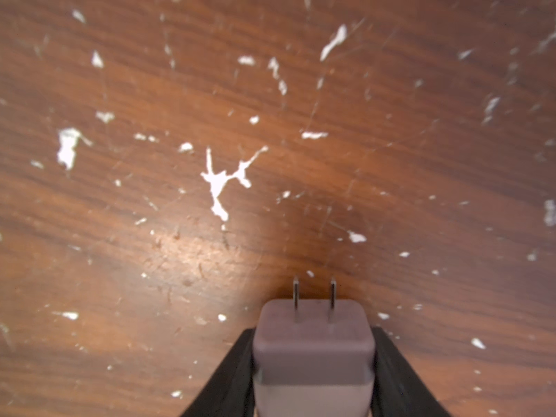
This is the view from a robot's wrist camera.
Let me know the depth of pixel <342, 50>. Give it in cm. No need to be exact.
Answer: 9 centimeters
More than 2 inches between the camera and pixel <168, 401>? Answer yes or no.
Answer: Yes
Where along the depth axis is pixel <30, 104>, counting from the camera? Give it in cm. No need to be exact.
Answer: 10 centimeters
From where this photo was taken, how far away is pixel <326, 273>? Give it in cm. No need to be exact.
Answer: 10 centimeters
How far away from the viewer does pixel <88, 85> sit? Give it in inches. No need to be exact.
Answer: 4 inches
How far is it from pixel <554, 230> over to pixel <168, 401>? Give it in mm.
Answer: 192 millimeters
